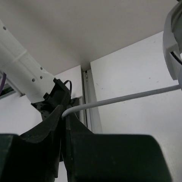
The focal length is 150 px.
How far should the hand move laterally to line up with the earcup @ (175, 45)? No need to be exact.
Just about 4 in right.

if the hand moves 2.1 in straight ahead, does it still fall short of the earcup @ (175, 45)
no

